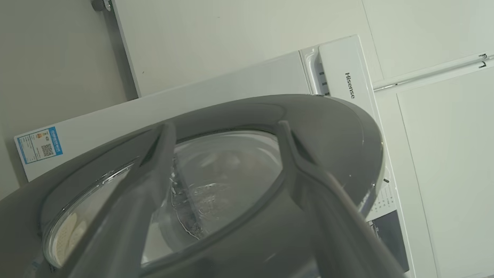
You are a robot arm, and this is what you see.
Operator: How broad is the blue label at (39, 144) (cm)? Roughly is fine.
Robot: around 6 cm
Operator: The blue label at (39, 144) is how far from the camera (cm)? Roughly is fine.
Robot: around 51 cm
